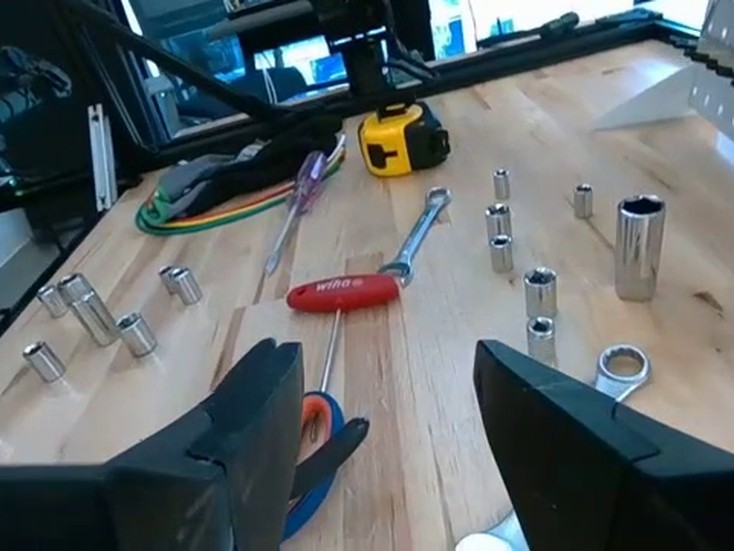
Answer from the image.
front-most of the red-handled screwdriver located at <349, 294>, the spot at pixel <626, 498> ... The spot at pixel <626, 498>
front-most of the spot at pixel <430, 141>, the spot at pixel <468, 265> ... The spot at pixel <468, 265>
front-most of the spot at pixel <451, 84>, the spot at pixel <578, 290> ... The spot at pixel <578, 290>
front-most of the spot at pixel <240, 109>, the spot at pixel <679, 86> ... The spot at pixel <679, 86>
3D dist the spot at pixel <451, 84> to the red-handled screwdriver located at <349, 294> ... 45.1 centimetres
the spot at pixel <578, 290> / the spot at pixel <679, 86> distance ... 26.2 centimetres
